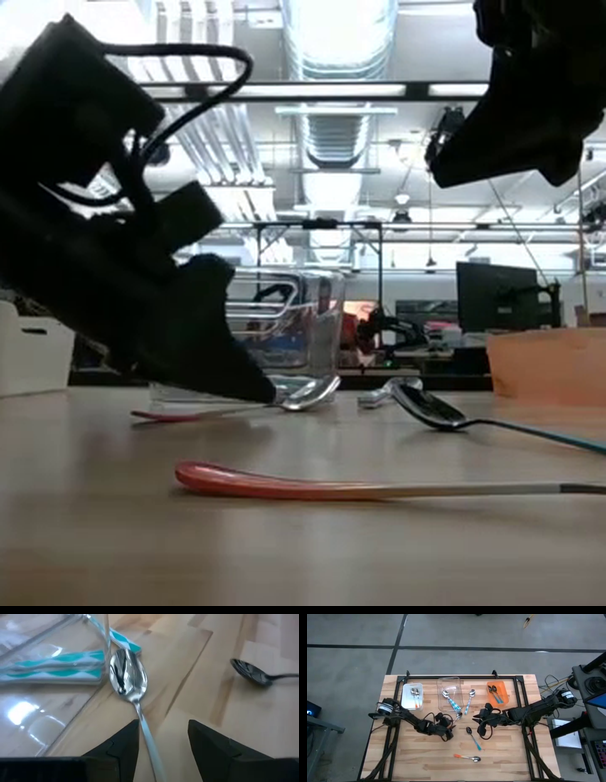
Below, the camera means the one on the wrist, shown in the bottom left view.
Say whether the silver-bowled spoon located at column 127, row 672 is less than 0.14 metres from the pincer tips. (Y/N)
Y

